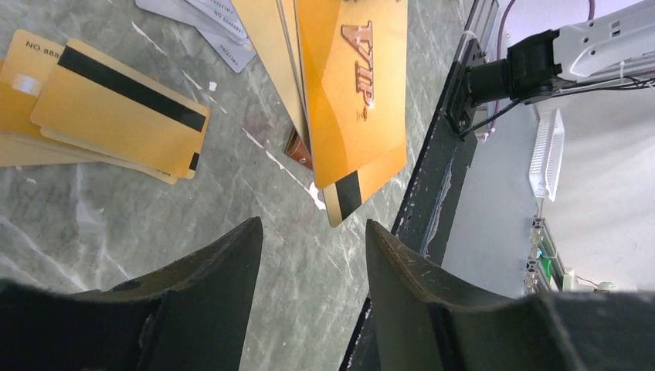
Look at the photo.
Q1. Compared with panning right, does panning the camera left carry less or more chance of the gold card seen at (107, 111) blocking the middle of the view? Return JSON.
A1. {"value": "more"}

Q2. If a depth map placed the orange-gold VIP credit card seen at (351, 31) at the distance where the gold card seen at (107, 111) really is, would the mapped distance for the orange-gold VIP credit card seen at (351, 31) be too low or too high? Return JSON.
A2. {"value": "too high"}

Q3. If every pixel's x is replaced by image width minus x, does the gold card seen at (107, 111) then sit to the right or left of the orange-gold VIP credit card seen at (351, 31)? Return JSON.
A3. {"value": "right"}

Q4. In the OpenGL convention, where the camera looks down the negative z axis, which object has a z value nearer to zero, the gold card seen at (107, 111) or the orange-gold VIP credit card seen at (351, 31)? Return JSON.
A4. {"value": "the orange-gold VIP credit card"}

